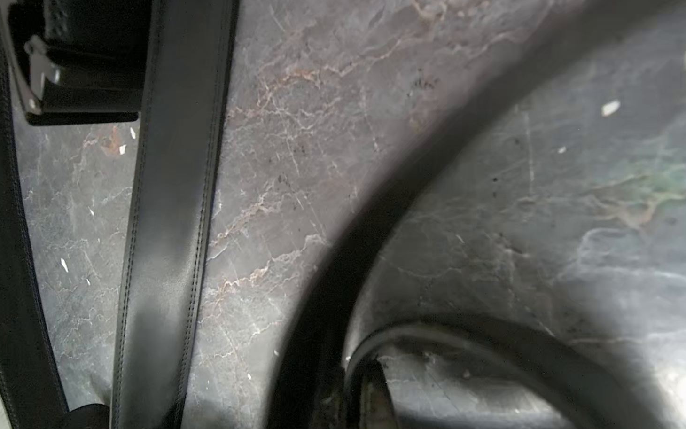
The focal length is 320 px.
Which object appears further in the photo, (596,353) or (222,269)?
(222,269)

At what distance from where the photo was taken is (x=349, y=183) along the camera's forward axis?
0.100 metres

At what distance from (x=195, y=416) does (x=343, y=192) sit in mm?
152

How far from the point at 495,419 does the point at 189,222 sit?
0.412 feet

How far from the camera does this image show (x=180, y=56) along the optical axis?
4.31 inches

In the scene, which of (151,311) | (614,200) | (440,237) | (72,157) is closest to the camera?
(614,200)

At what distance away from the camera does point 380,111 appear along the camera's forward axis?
0.296 feet

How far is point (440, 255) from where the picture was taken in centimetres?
8.9

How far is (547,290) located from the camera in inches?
3.04

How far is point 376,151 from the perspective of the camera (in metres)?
0.093

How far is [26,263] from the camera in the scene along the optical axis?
25.6 centimetres

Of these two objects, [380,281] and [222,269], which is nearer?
[380,281]

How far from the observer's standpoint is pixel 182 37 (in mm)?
108

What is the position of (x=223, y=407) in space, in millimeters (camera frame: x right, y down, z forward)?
(-58, 89, 159)

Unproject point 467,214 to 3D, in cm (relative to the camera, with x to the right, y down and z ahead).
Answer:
(3.4, 0.0, 8.3)

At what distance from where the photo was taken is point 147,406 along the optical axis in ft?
0.511

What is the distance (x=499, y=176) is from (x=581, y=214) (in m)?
0.020

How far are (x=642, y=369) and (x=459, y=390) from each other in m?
0.044

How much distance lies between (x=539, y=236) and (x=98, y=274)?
0.779ft

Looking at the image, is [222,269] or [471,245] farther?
[222,269]

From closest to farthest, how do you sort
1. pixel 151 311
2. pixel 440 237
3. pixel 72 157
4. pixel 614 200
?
pixel 614 200
pixel 440 237
pixel 151 311
pixel 72 157

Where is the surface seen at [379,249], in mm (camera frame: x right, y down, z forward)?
(12, 10, 99)

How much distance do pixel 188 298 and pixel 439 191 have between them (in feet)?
0.398
